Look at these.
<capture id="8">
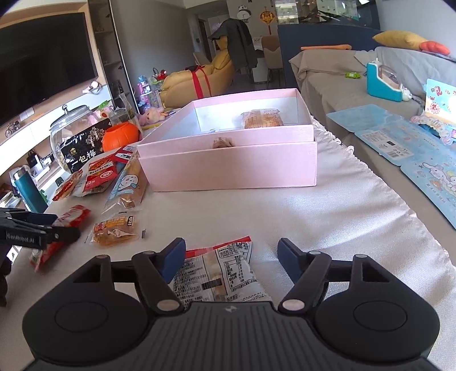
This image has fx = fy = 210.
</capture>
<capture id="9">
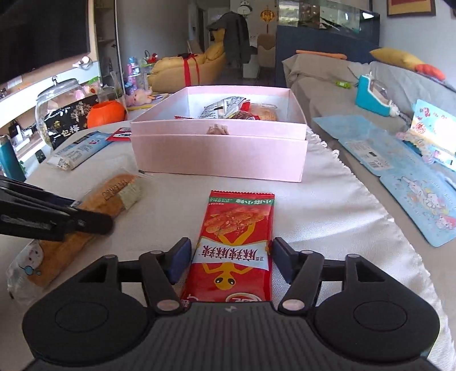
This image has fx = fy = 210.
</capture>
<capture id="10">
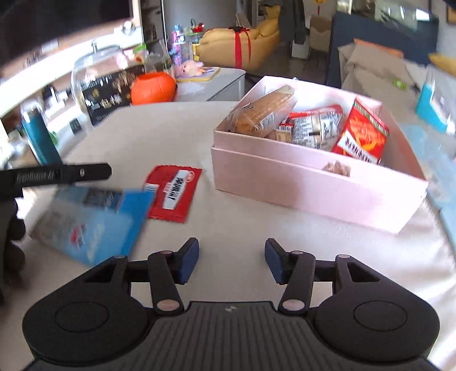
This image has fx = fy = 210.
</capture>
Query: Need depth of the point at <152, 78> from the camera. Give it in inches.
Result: 21.3
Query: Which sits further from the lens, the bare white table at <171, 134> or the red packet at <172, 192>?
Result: bare white table
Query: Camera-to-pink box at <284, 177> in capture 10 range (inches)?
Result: 7.0
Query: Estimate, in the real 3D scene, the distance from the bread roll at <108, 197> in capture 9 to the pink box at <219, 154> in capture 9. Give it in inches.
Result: 4.8
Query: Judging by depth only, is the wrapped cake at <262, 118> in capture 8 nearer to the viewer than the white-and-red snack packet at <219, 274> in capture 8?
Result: no
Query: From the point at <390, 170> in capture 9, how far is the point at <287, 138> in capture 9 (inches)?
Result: 14.8
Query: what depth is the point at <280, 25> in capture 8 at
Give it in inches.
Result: 51.8
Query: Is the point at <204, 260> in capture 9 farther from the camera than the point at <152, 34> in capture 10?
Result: no
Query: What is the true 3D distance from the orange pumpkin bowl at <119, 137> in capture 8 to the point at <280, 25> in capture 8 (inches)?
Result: 62.0
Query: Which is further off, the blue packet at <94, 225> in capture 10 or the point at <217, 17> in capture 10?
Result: point at <217, 17> in capture 10
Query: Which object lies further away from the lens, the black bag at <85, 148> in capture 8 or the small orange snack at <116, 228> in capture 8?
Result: black bag
